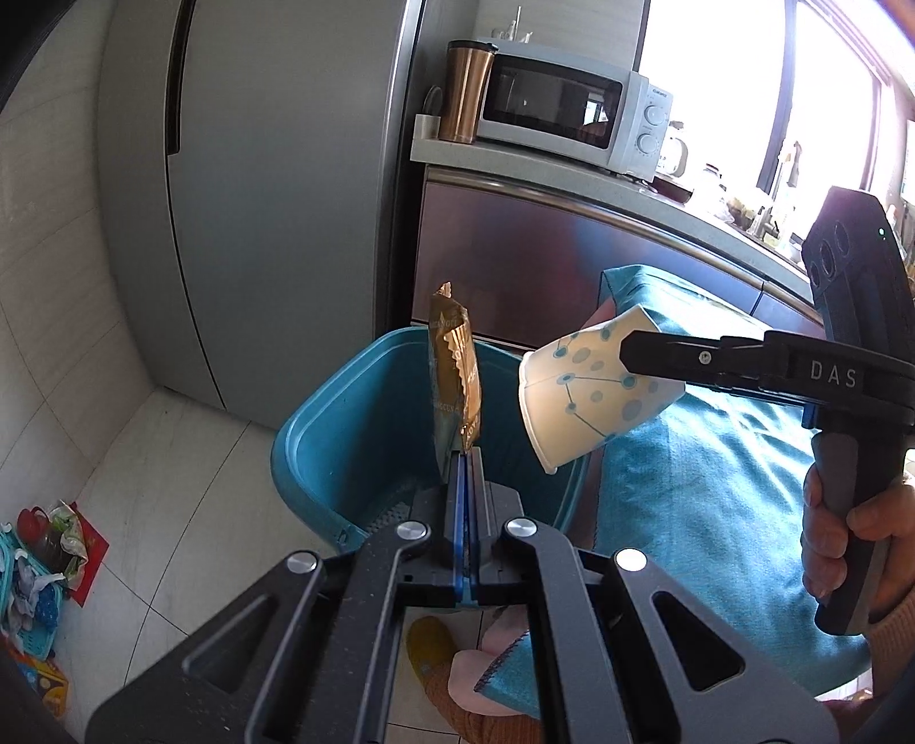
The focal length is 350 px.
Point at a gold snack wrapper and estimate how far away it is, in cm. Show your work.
Location: (455, 378)
Opposite edges: (431, 382), (479, 379)
Apparent span = sqrt((479 - 431)^2 + (382 - 379)^2) = 48 px
Real span ≈ 1.9 cm
Depth = focal length * real span / apparent span = 350 * 1.9 / 48 = 13.9 cm
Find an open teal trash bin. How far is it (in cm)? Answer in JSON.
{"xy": [321, 424], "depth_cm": 23.9}
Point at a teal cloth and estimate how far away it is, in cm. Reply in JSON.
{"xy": [715, 487], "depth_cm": 15.3}
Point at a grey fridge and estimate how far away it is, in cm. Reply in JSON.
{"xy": [275, 189], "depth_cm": 48.7}
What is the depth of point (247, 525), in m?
0.729
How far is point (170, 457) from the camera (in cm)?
79.3
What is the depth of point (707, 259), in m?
0.528
